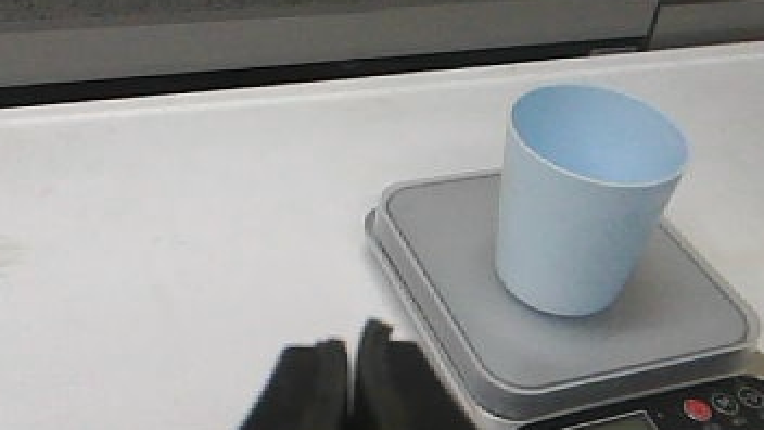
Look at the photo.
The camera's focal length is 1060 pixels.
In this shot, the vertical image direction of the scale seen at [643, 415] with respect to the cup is down.
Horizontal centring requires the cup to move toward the left.
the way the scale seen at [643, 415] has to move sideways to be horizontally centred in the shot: left.
